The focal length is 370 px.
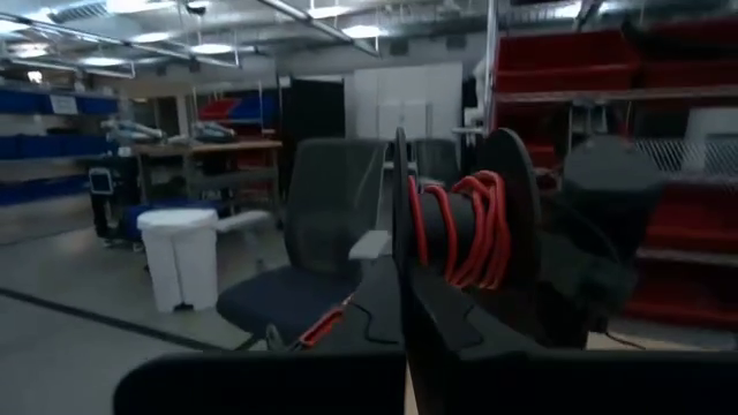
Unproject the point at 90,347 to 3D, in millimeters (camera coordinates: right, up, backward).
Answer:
(-1462, -713, -1923)

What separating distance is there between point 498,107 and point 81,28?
558.1 cm

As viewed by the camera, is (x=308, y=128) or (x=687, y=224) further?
(x=308, y=128)

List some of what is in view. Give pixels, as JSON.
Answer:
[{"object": "black spool", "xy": [462, 231]}]

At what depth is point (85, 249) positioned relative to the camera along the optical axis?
344.1cm

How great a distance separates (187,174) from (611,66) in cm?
302.4

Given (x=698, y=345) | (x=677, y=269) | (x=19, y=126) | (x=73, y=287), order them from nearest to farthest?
(x=698, y=345) → (x=677, y=269) → (x=73, y=287) → (x=19, y=126)

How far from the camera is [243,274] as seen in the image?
2.816 m

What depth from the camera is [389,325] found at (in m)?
0.066

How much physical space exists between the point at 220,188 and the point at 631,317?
129.95 inches

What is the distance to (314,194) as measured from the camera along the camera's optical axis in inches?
62.76

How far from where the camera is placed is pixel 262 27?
5.044 metres

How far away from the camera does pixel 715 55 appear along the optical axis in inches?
56.36

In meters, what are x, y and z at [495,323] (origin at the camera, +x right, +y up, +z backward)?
(0.022, -0.020, -0.067)

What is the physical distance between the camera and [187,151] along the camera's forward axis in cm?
308.2

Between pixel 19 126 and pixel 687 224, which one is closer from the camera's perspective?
pixel 687 224

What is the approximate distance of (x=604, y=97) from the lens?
1529 mm

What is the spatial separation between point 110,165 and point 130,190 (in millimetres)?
284
